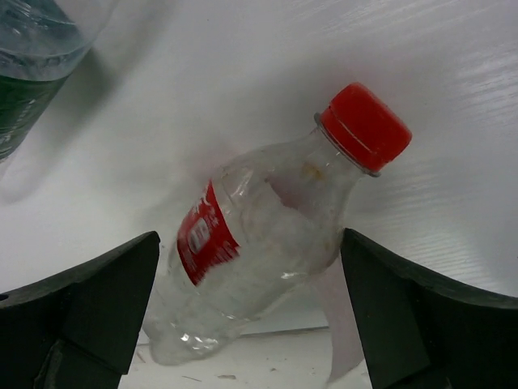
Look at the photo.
Splitting the image down the middle and listing items per half, on which half's list, left or right, does the red cap at (369, 133) appear? -> right
To protect a centred gripper from the red cap at (369, 133), on which side should a bumper pad go, right or left? -> right
